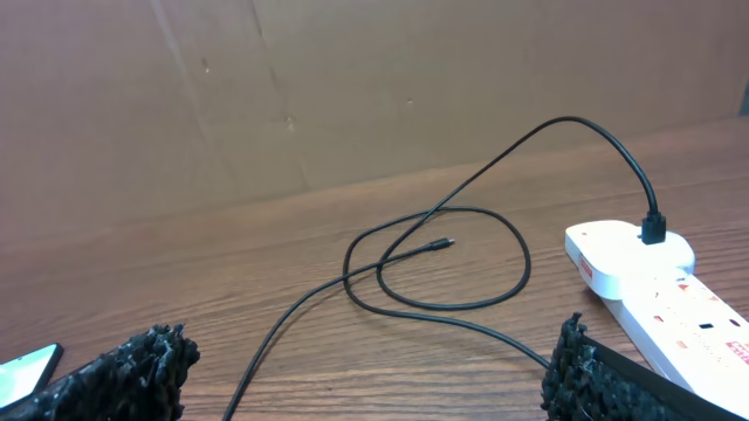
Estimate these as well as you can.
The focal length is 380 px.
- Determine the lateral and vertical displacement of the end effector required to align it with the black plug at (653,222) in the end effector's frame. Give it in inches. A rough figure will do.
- 8 in to the right, 2 in down
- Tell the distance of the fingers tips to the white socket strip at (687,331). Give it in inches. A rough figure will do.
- 10 in
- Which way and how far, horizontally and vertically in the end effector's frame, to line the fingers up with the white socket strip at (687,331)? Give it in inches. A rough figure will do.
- 8 in to the right, 4 in down
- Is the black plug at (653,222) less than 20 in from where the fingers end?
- yes
